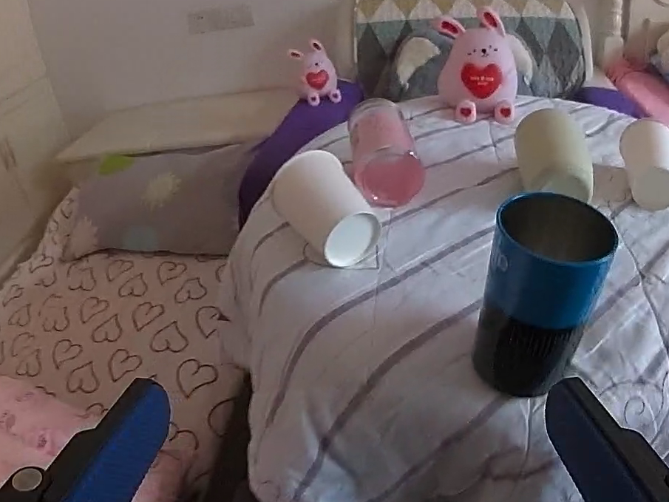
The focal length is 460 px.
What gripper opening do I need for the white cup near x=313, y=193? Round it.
0.06 metres

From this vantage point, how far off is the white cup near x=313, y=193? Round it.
0.36 metres

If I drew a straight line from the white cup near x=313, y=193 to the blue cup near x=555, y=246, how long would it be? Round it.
0.20 metres

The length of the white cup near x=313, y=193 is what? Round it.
0.10 metres

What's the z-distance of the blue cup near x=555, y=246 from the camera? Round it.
0.24 metres

